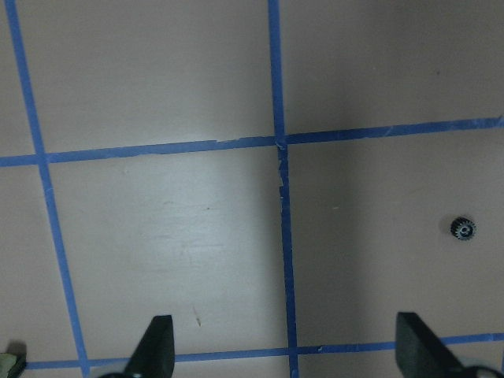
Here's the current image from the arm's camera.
In the gripper's camera frame, the direction toward the pale greenish scrap at pixel (9, 361) is down.
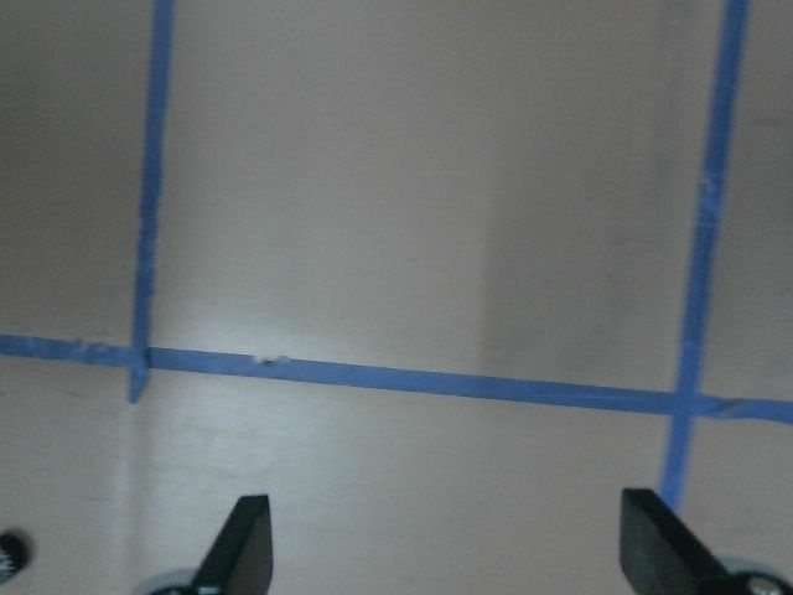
In the gripper's camera frame, the direction toward the small black toothed gear at pixel (8, 555) is down.
